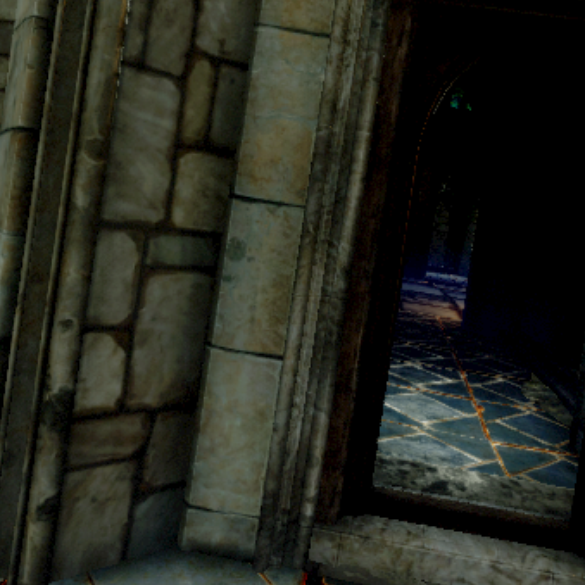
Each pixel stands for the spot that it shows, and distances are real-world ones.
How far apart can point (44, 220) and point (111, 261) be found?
0.93ft

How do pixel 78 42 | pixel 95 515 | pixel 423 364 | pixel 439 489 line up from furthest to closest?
1. pixel 423 364
2. pixel 439 489
3. pixel 95 515
4. pixel 78 42

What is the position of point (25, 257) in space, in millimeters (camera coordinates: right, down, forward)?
(-985, -146, 2202)

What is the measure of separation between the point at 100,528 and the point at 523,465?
2.96 meters

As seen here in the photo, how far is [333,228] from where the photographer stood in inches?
95.1

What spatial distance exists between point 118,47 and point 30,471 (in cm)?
164

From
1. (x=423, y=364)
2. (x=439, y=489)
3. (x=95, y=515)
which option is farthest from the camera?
(x=423, y=364)

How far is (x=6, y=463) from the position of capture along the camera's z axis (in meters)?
2.34

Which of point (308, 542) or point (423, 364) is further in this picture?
point (423, 364)

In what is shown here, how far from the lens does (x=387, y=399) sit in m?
5.19

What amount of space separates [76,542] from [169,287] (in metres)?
1.07

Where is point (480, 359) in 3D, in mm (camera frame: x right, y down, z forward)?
(2533, 868, 7237)

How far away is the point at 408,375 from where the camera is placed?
242 inches

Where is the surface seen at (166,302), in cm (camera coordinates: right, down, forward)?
(-51, 3, 243)

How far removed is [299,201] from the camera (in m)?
2.40

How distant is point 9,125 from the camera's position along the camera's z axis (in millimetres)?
2310

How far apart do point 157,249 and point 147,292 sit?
18 centimetres

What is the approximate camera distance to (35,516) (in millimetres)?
2288

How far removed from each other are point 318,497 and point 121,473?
0.84 metres

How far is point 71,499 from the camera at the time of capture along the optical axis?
7.86ft

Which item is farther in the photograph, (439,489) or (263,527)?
(439,489)

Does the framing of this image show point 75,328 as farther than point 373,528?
No

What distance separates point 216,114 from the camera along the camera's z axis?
2365mm
